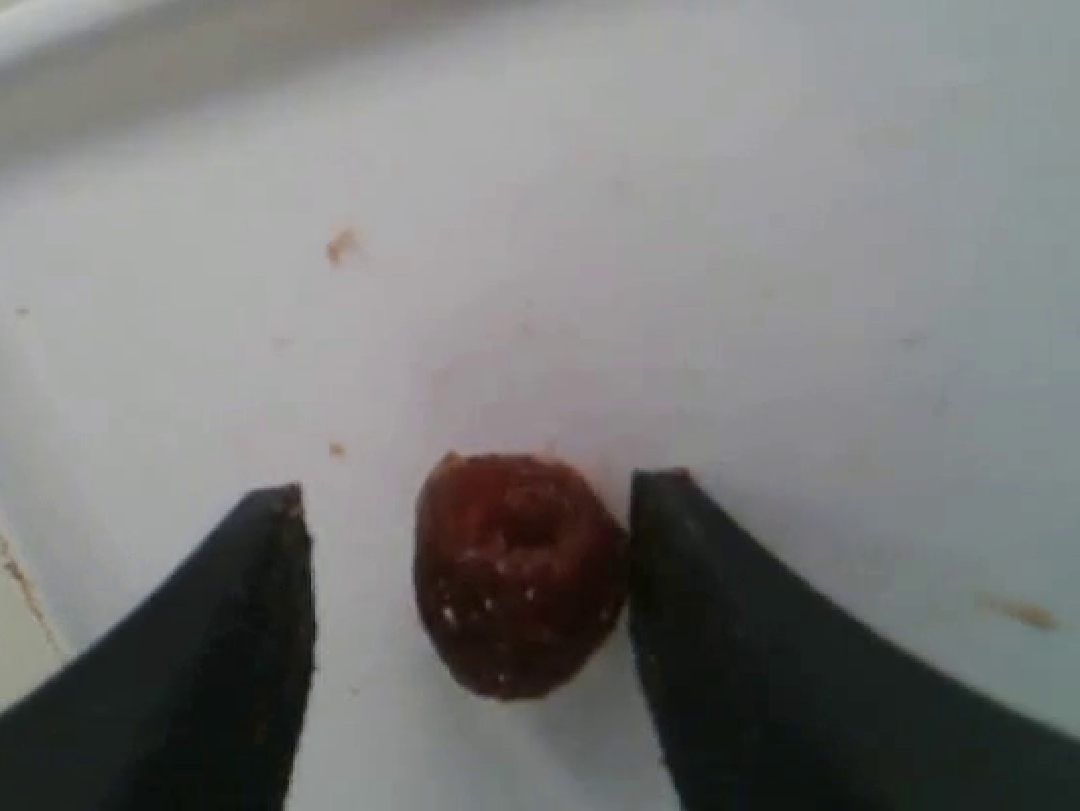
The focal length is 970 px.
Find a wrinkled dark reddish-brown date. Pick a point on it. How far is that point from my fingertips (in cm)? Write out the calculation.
Where the fingertips would meet: pixel (465, 551), depth ≈ 12.0 cm
Wrinkled dark reddish-brown date: pixel (520, 575), depth ≈ 11.2 cm
Forward = object depth - fingertip depth = 11.2 - 12.0 = -0.8 cm
Right of the fingertips ≈ 0.6 cm
Down from the fingertips ≈ 0.1 cm
Total distance = sqrt(forward^2 + right^2 + down^2) = sqrt((-0.8)^2 + 0.6^2 + 0.1^2) = 1.0 cm
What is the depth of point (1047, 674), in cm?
11.4
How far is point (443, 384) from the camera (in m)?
0.133
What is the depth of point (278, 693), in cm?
10.2
